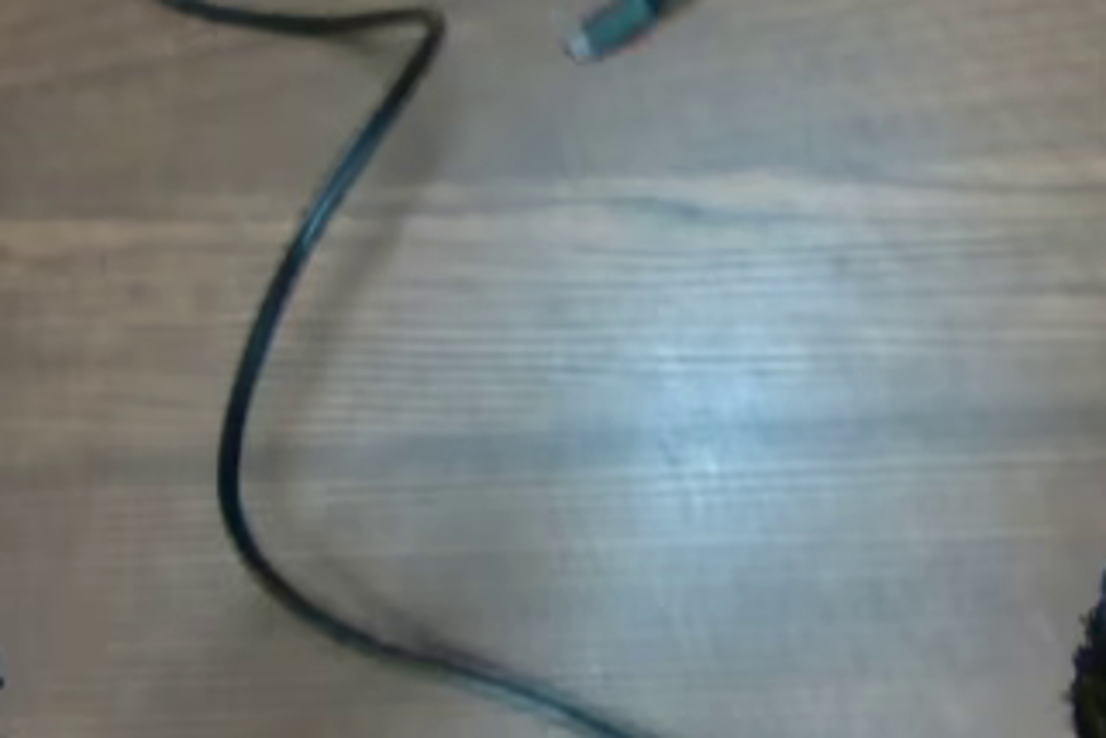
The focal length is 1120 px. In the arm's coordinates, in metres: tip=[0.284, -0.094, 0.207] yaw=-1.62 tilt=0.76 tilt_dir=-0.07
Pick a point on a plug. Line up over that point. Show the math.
Plug: pixel (601, 36)
Going straight down, the gripper lands at: (524, 603)
Gap right in the picture ≈ 0.021 m
Gap up in the picture ≈ 0.165 m
Picture right, in the arm's axes = (cos(yaw), sin(yaw)) = (cos(-1.62), sin(-1.62)) = (-0.049, -0.999)
Picture up, in the arm's axes = (-sin(yaw), cos(yaw)) = (0.999, -0.049)
Move = gap right × picture right + gap up × picture up = 0.021 × (-0.049, -0.999) + 0.165 × (0.999, -0.049) = (0.164, -0.029) m
Target = tip + move = (0.284, -0.094) + (0.164, -0.029) = (0.448, -0.123) m
Distance to move = √(0.164² + (-0.029)²) = 0.167 m
Already lined up (within 0.02 m)? 0.167 ≥ 0.02, so no
